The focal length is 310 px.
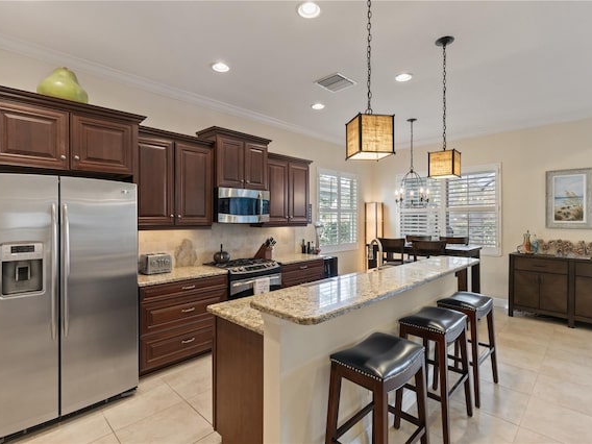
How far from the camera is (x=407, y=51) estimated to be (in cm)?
284

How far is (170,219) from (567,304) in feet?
17.3

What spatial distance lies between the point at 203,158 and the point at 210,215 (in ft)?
2.19

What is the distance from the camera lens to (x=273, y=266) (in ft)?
12.8

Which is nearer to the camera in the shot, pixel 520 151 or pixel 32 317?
pixel 32 317

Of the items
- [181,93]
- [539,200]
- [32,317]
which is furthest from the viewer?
[539,200]

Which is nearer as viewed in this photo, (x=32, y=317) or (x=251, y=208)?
(x=32, y=317)

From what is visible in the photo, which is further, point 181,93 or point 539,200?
point 539,200

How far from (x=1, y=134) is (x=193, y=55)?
1.63 metres

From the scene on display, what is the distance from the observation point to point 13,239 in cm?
210

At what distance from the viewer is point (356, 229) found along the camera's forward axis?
6443mm

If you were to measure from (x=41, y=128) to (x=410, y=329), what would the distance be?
306 centimetres

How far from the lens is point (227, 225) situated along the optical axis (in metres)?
4.25

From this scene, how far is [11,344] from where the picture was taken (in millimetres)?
2111

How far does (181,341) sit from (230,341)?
156 cm

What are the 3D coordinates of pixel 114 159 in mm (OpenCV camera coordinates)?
(-1563, -533, 2697)

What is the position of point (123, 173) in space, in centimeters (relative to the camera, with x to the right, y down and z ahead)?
(-152, -43, 277)

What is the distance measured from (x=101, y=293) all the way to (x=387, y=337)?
2.17 m

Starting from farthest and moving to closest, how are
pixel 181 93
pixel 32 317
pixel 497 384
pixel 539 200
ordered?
pixel 539 200 > pixel 181 93 > pixel 497 384 > pixel 32 317

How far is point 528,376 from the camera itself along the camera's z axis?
2.84 m

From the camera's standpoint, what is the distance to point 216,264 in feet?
12.7

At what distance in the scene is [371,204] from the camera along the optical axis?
663 cm

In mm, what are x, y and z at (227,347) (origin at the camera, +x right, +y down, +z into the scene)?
(-410, 758, 1873)
